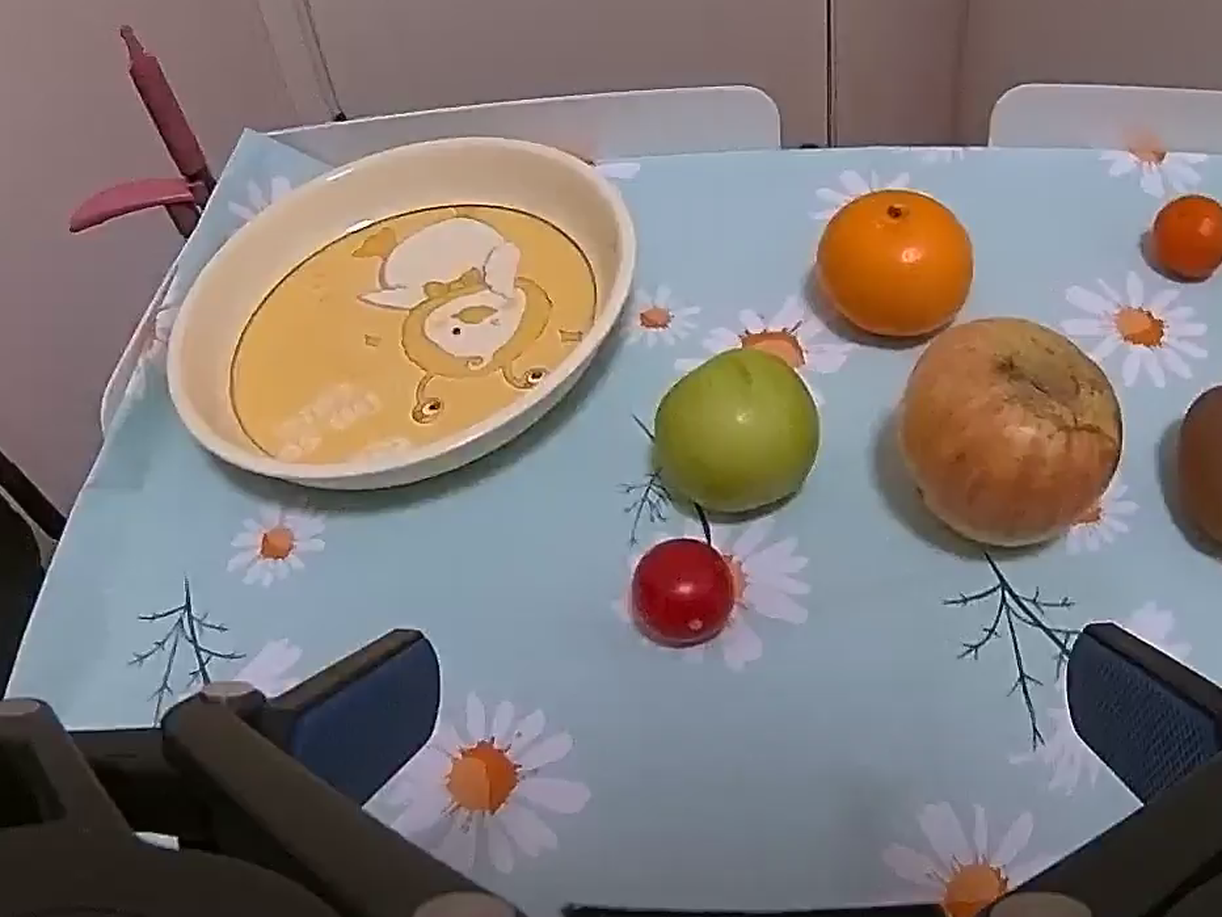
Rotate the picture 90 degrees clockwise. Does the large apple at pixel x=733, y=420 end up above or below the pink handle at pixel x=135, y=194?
below

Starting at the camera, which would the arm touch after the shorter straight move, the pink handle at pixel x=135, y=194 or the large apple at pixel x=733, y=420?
the large apple

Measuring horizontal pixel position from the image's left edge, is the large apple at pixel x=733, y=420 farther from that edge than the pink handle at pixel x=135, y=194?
yes

